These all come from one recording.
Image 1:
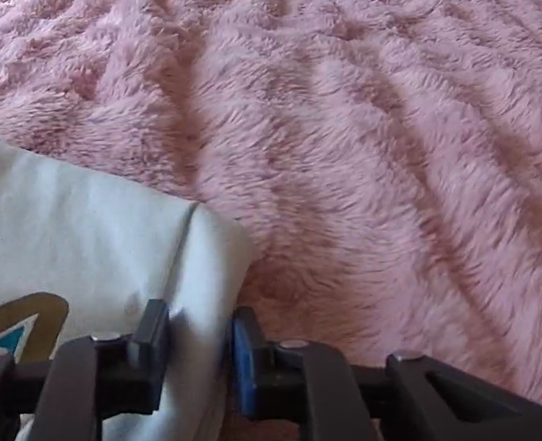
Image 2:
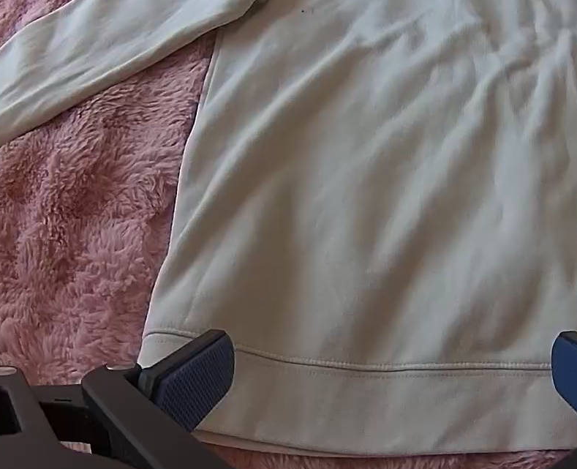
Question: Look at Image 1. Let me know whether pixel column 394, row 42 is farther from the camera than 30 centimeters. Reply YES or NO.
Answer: YES

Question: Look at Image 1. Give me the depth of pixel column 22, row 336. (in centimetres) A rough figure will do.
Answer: 13 centimeters

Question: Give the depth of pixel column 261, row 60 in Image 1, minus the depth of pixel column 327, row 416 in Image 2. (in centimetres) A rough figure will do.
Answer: 8 centimeters

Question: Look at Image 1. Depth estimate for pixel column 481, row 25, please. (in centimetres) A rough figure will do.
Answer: 46 centimeters

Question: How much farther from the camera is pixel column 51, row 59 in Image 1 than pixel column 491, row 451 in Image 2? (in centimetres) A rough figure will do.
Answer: 11 centimeters

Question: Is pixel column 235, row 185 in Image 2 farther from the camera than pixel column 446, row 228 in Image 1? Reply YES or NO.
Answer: YES

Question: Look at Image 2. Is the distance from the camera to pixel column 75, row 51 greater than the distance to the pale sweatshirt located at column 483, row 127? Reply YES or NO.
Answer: YES

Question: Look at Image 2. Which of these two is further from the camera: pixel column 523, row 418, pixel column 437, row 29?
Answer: pixel column 437, row 29

